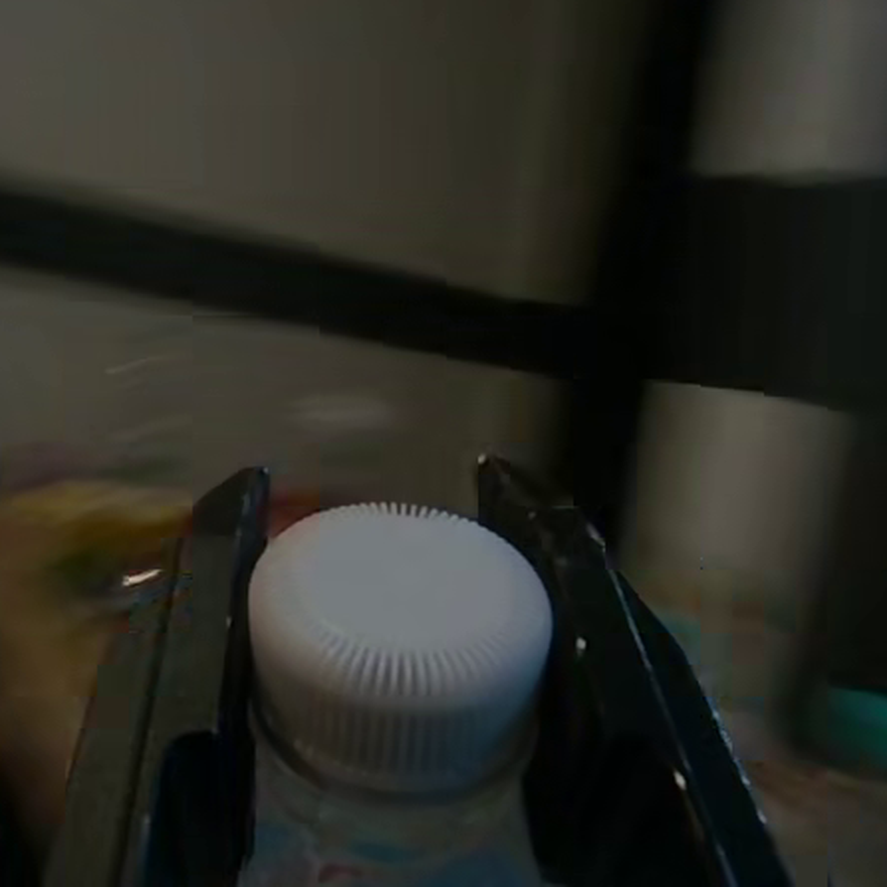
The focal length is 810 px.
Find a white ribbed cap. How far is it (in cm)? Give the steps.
Pixel: (401, 624)
Edges: (254, 648), (546, 648)
Size in pixels = 546 - 254 = 292 px
Actual size ~ 2.5 cm
Distance = focal length * actual size / size in pixels = 810 * 2.5 / 292 = 6.9 cm
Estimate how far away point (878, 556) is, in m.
0.80
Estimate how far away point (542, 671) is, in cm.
7.1
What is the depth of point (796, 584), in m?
0.84
